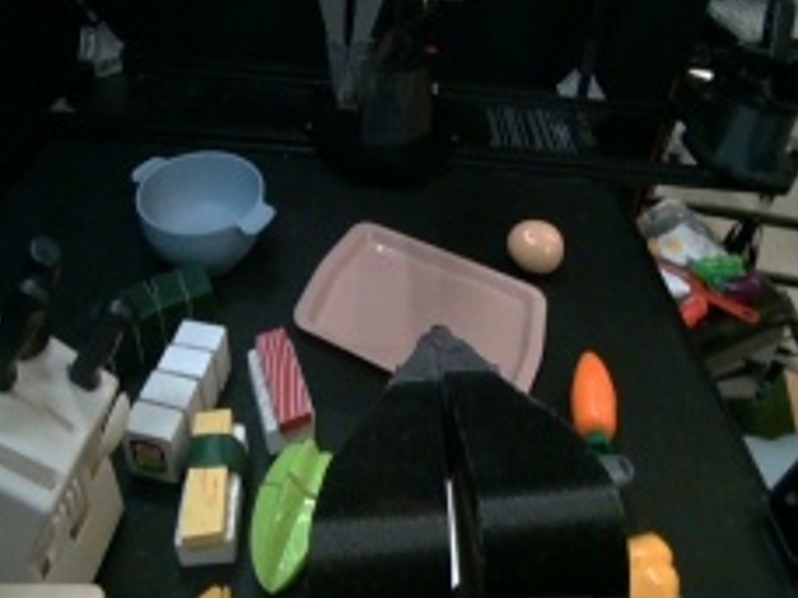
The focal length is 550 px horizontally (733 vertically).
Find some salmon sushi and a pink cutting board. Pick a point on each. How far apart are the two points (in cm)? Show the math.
Salmon sushi: pixel (278, 379), depth ≈ 40.5 cm
Pink cutting board: pixel (425, 299), depth ≈ 51.3 cm
Difference across the image ≈ 11.6 cm
Depth difference = 51.3 - 40.5 = 10.8 cm
Distance = √(difference across the image² + depth difference²) = √(11.6² + 10.8²) = 15.8 cm
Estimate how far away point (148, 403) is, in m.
0.364
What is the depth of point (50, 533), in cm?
25.9
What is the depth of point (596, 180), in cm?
68.1
